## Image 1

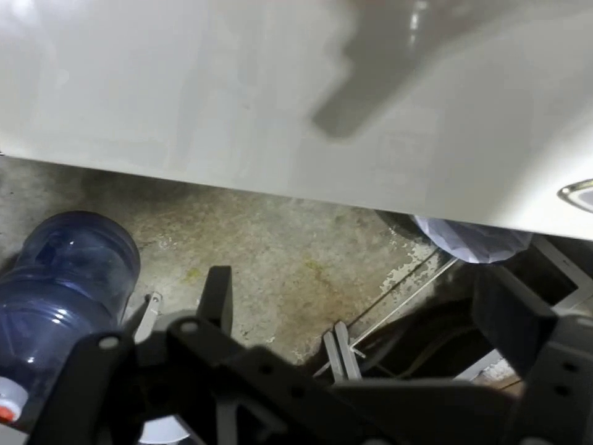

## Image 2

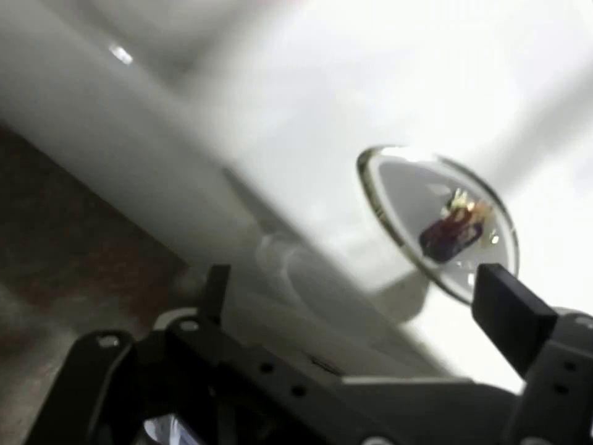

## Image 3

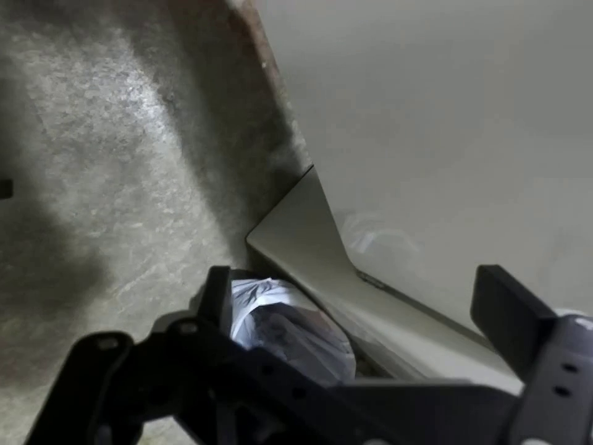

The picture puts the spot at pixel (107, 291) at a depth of 93.4 cm.
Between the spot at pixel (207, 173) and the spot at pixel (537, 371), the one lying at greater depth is the spot at pixel (207, 173).
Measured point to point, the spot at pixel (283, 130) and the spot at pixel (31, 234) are 57.4 cm apart.
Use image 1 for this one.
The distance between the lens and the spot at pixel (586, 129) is 17.1 cm.
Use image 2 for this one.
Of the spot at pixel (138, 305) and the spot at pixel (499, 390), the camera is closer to the spot at pixel (499, 390).
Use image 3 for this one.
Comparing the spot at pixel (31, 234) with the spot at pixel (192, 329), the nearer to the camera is the spot at pixel (192, 329).
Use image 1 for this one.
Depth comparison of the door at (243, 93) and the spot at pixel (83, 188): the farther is the spot at pixel (83, 188).
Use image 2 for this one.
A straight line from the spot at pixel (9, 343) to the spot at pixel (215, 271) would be 88.2 cm long.
